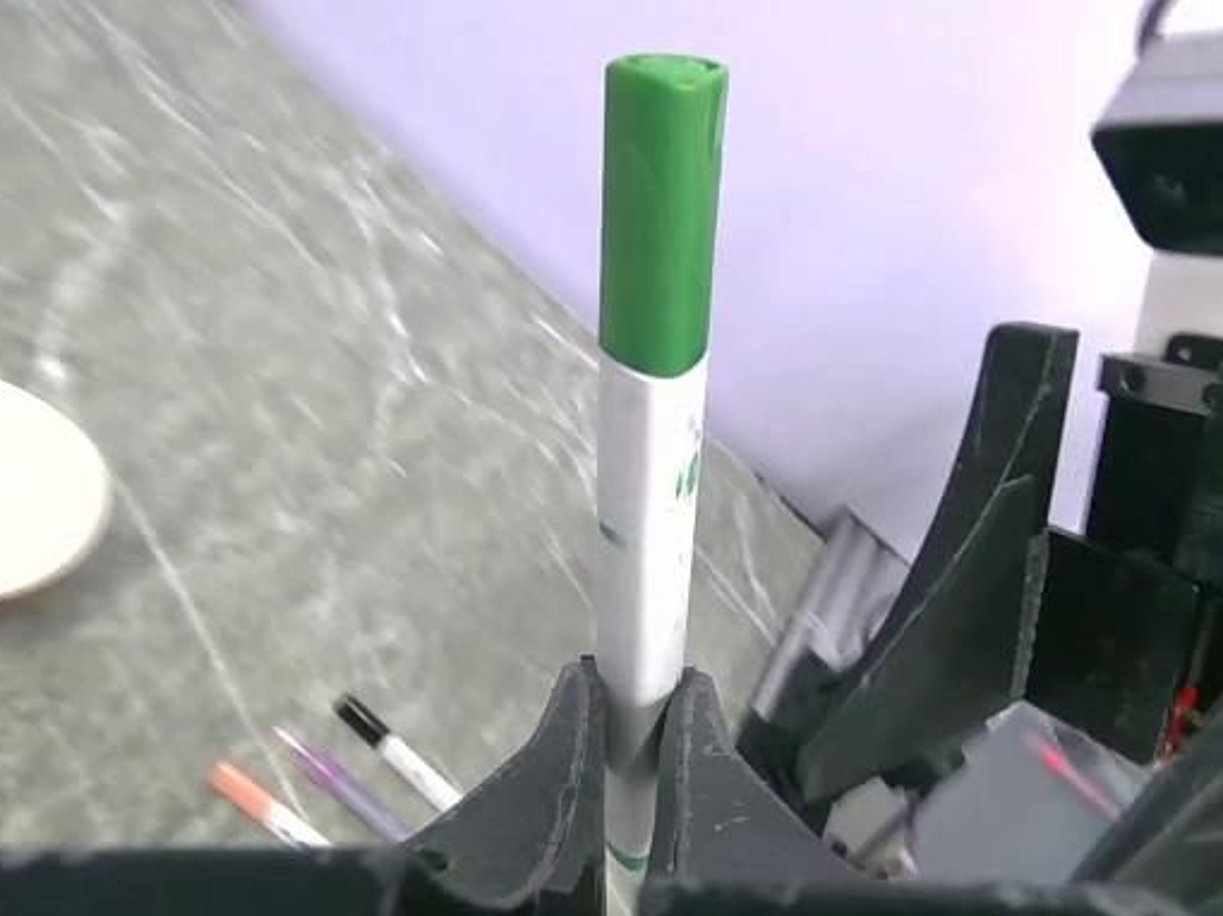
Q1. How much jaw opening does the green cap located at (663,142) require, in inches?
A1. Close to 0.4 inches.

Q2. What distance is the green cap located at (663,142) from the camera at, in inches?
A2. Close to 3.4 inches.

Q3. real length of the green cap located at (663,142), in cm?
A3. I'd guess 3.0 centimeters.

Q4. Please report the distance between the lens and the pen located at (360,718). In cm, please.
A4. I'd estimate 47.9 centimeters.

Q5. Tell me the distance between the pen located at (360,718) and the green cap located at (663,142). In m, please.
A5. I get 0.440 meters.

